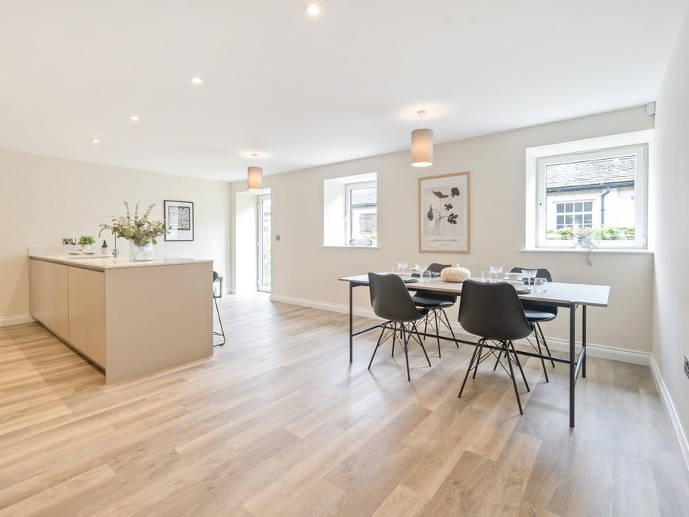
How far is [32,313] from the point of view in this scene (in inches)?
196

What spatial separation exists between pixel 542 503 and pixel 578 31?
8.23ft

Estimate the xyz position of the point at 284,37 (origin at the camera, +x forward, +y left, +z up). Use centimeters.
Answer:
(218, 36, 133)

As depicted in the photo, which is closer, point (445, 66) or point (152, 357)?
point (445, 66)

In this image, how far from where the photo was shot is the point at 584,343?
2947mm

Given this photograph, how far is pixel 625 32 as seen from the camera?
7.07ft

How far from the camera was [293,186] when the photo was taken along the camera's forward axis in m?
6.33

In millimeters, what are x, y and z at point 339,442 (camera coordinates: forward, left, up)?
(2053, 27, -1041)

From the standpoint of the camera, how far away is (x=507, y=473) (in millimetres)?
1787

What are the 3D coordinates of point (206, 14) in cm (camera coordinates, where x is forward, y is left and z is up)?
(197, 75, 133)

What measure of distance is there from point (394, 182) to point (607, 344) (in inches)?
118

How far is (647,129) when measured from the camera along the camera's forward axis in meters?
3.25

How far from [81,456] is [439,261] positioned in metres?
3.87

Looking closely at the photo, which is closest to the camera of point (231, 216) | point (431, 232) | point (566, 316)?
point (566, 316)

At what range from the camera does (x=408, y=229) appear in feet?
16.0

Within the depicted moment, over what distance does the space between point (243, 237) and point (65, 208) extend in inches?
120

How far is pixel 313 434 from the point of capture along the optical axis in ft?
7.00

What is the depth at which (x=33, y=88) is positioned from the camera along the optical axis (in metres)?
2.86

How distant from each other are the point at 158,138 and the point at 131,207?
87.6 inches

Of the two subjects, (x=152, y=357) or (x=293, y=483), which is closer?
(x=293, y=483)

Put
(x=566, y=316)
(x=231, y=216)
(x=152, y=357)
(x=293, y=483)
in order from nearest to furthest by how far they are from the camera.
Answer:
(x=293, y=483), (x=152, y=357), (x=566, y=316), (x=231, y=216)

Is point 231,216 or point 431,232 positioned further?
point 231,216

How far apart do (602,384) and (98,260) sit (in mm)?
4614
